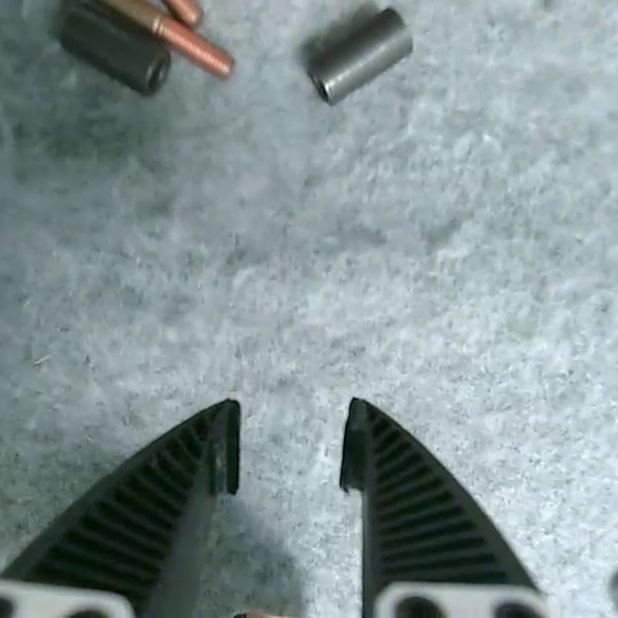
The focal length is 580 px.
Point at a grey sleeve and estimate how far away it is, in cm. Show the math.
Location: (359, 54)
Edges: (345, 34), (375, 76)
Span in pixels = sqrt((375 - 345)**2 + (76 - 34)**2) = 52 px
Real span ~ 1.7 cm
Distance = focal length * real span / span in pixels = 580 * 1.7 / 52 = 19.0 cm
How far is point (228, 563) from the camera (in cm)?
23.2
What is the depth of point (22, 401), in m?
0.227
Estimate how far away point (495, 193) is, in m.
0.215
